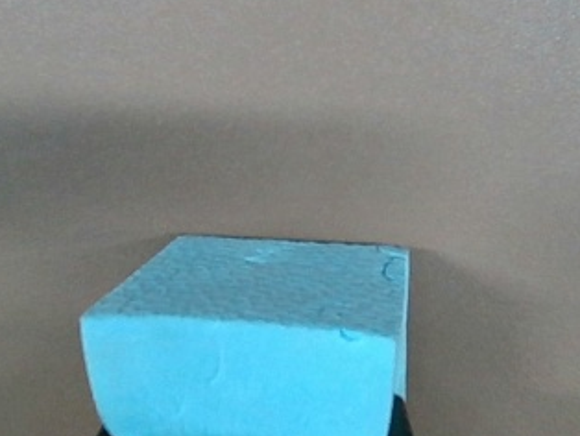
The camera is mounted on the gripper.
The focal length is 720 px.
[request] At what distance from the camera does point x=379, y=381 appear? No need to be exact.
[reply] 121 mm
[request] Is point x=176, y=433 out past 300 mm from the camera? (yes/no)
[reply] no
[request] depth from camera for point x=362, y=163
No need to be exact.
[reply] 182 mm
[request] What distance separates point x=26, y=289 from the camera? No need to be exact.
[reply] 201 mm
